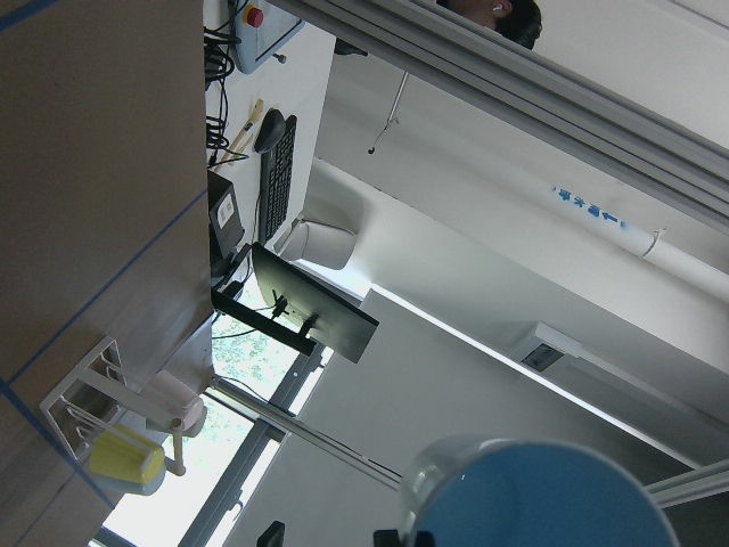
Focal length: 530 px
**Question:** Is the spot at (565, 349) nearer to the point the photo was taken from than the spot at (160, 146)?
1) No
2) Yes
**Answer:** 1

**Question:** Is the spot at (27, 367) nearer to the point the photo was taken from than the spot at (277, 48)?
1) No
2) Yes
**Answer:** 2

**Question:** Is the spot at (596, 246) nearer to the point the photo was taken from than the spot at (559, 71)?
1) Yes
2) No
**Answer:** 2

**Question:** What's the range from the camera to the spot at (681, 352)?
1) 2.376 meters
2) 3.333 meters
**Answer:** 1

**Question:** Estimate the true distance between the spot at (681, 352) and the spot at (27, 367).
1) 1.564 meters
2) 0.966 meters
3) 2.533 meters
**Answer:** 3

